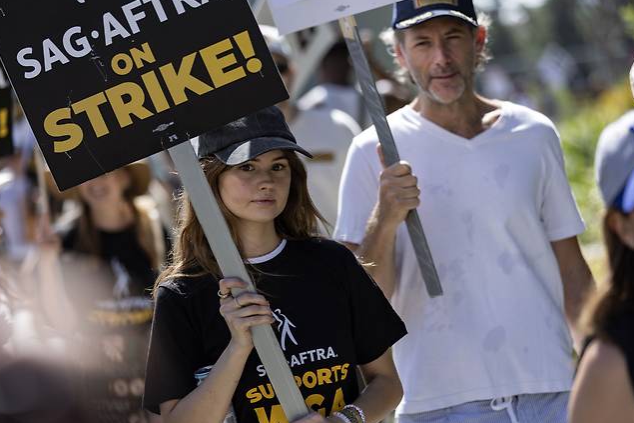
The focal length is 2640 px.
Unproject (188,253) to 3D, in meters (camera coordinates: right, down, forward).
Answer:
(-0.37, 0.12, 7.50)

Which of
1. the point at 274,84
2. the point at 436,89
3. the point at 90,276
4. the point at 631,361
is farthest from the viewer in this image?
the point at 90,276

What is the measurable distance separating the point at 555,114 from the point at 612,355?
5505cm

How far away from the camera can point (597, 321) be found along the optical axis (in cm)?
565

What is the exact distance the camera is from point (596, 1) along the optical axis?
43133 mm

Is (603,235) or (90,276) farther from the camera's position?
(90,276)

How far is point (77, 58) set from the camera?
689 centimetres

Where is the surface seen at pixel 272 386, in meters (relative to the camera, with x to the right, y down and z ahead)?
(-0.12, 0.47, 7.12)

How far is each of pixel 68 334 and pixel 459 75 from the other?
12.2 feet

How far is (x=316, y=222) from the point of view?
7.95m

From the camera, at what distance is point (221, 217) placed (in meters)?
6.81

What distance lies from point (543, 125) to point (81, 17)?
2.51 metres

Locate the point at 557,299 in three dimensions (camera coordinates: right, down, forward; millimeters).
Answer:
(810, 296, 8884)

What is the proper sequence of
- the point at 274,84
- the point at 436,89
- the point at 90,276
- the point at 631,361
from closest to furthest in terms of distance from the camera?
the point at 631,361
the point at 274,84
the point at 436,89
the point at 90,276

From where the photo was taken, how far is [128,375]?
38.5 ft

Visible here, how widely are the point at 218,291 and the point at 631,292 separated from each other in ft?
5.79

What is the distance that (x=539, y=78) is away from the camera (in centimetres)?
7420

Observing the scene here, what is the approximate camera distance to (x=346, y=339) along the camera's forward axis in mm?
7387

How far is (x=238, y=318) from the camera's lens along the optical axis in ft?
22.0

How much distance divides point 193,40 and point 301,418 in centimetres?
102

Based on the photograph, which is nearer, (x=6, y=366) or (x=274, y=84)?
(x=274, y=84)

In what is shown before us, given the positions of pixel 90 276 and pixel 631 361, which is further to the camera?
pixel 90 276

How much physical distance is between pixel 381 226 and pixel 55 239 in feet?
15.4
